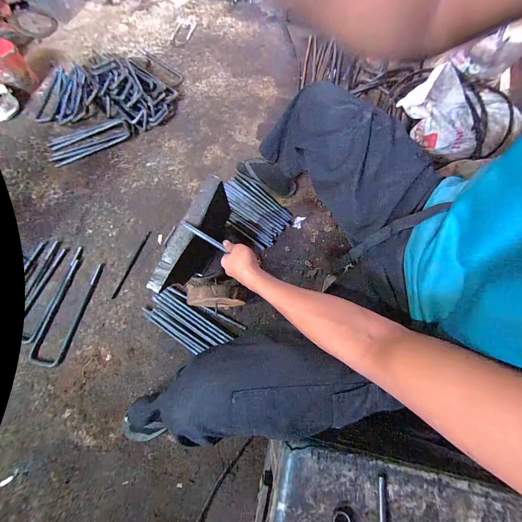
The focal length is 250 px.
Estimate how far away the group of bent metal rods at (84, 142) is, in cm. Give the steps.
Endpoints: (49, 156), (128, 126)
Real span ≈ 39.1 cm
Span in pixels = √((128 − 49)² + (156 − 126)²) = 85 px
Depth = focal length × real span / span in pixels = 250 × 39.1 / 85 = 115.0 cm
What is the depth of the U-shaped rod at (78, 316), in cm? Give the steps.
Endpoints: (99, 264), (47, 368)
Real span ≈ 41.0 cm
Span in pixels = √((99 − 47)² + (368 − 264)²) = 116 px
Depth = focal length × real span / span in pixels = 250 × 41.0 / 116 = 88.4 cm
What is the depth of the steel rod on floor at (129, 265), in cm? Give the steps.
Endpoints: (149, 231), (112, 299)
Real span ≈ 29.4 cm
Span in pixels = √((149 − 112)² + (299 − 231)²) = 77 px
Depth = focal length × real span / span in pixels = 250 × 29.4 / 77 = 95.5 cm
